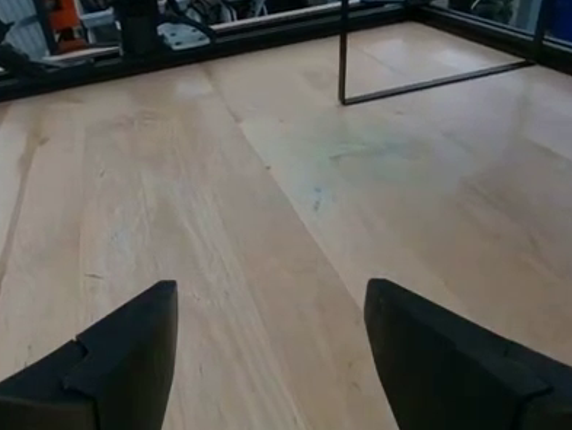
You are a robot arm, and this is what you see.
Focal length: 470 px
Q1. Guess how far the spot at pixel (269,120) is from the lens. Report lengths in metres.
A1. Maybe 0.439 m.

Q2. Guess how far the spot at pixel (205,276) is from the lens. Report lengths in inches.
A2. It's about 10.5 in away.

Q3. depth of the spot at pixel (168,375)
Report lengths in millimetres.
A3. About 93 mm.

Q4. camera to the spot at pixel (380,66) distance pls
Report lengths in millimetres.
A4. I'd say 539 mm.

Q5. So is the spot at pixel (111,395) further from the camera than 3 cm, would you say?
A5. yes

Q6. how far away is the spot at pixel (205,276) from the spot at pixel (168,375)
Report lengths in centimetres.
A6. Looks like 17.5 cm.

